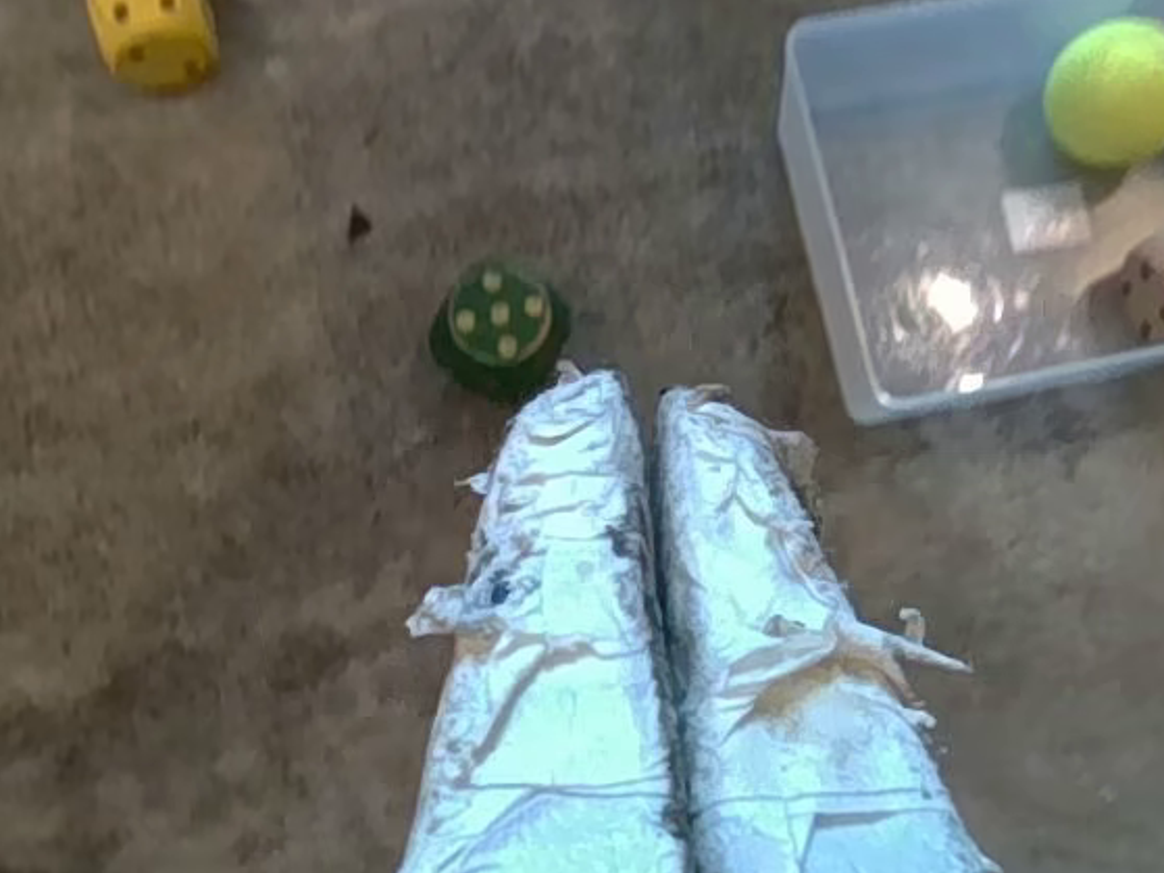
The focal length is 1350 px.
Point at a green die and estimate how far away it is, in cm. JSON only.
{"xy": [496, 336], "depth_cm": 58.9}
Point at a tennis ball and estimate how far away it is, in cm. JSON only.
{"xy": [1117, 101], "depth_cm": 61.1}
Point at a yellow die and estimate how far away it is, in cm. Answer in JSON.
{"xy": [146, 3], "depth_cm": 62.0}
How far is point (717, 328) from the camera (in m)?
0.646
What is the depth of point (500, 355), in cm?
58.8
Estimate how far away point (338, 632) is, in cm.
62.0
